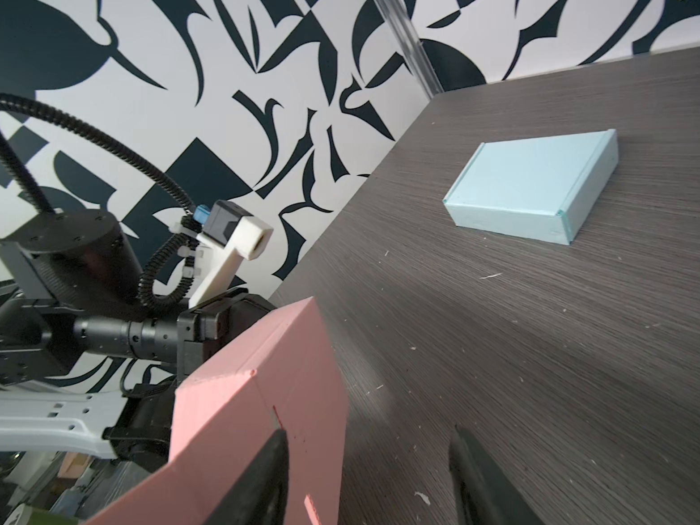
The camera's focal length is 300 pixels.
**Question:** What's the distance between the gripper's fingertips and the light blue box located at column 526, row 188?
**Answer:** approx. 308 mm

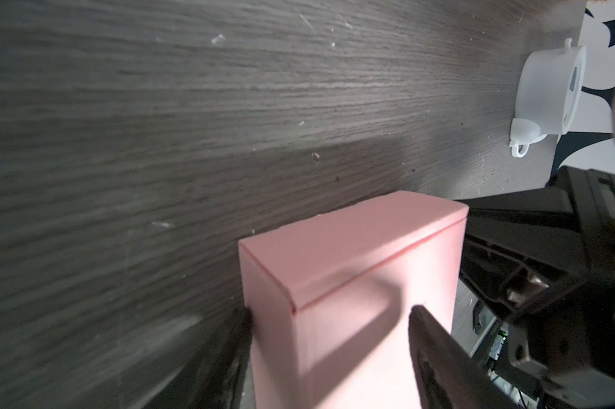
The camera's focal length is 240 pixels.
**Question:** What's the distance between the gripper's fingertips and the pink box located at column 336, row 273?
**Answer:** approx. 34 mm

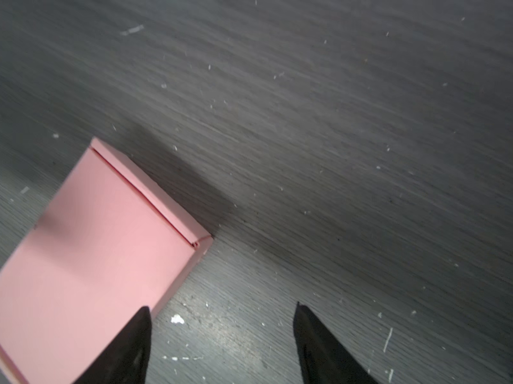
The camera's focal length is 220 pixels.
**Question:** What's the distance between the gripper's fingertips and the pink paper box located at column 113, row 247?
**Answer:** approx. 87 mm

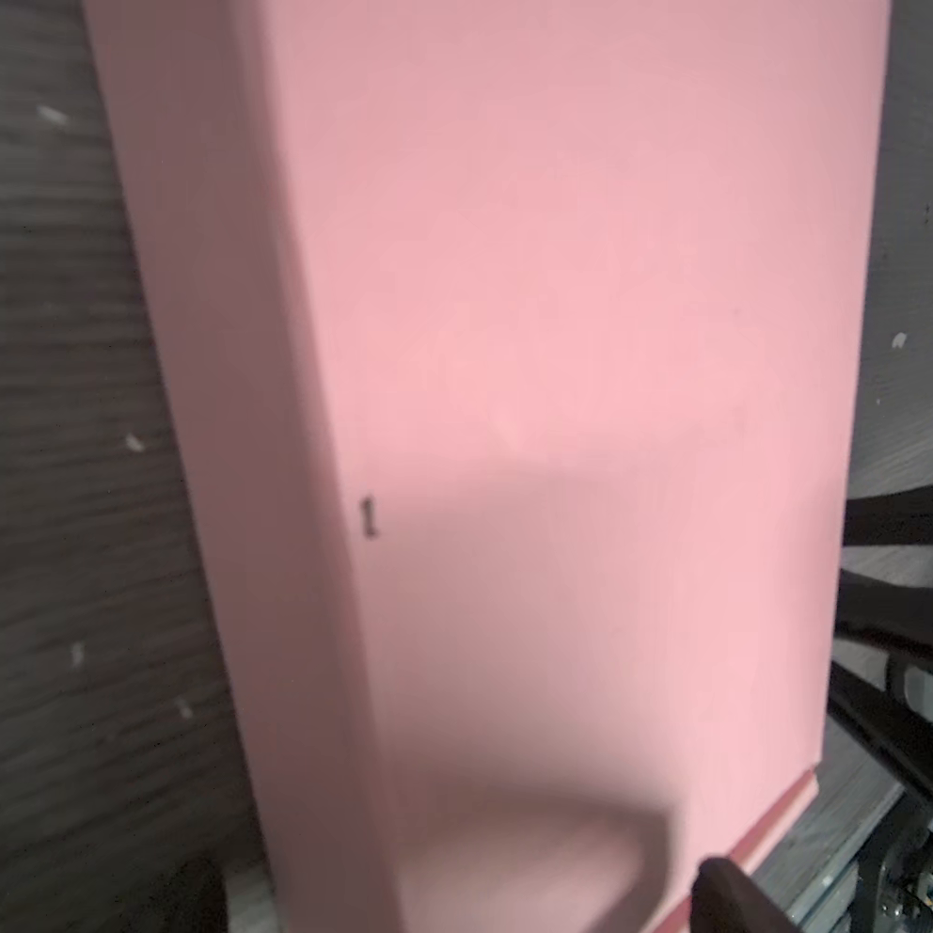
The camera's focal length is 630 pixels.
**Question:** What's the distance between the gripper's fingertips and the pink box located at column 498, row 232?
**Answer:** approx. 85 mm

